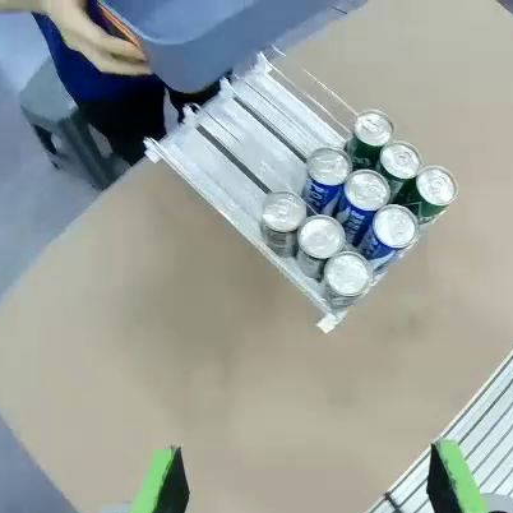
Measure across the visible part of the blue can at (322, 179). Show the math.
True size ≈ 4.2 cm
Opposite edges: (307, 174), (342, 186)
Size in pixels = sqrt((342 - 307)^2 + (186 - 174)^2) = 37 px
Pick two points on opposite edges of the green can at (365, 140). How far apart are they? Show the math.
True size ≈ 3.8 cm
Opposite edges: (352, 135), (382, 146)
Size in pixels = sqrt((382 - 352)^2 + (146 - 135)^2) = 32 px
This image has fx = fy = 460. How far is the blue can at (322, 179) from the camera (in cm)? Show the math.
Distance = focal length * true size / size in pixels = 460 * 4.2 / 37 = 52.2 cm
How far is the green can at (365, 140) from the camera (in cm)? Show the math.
Distance = focal length * true size / size in pixels = 460 * 3.8 / 32 = 54.6 cm
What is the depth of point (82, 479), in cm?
57.1
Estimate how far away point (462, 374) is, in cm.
63.3
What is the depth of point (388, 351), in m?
0.630
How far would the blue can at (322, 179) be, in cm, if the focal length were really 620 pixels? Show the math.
Distance = focal length * true size / size in pixels = 620 * 4.2 / 37 = 70.4 cm
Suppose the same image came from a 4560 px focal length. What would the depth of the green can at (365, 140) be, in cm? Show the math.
Distance = focal length * true size / size in pixels = 4560 * 3.8 / 32 = 541.5 cm
